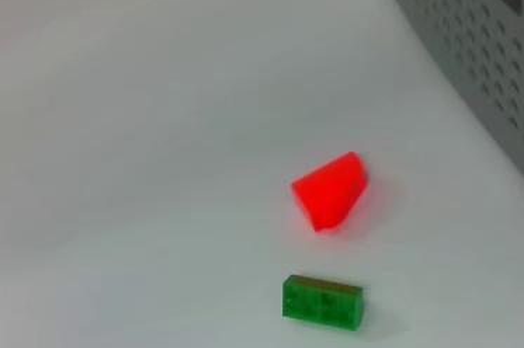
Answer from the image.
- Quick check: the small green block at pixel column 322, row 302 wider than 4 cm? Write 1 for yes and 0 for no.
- 0
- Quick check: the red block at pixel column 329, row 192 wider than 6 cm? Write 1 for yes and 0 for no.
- 0
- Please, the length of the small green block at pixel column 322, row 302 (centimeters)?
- About 3.3 cm.
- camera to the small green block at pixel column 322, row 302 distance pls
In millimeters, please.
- About 342 mm.
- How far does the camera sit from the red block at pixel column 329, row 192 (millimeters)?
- About 363 mm.
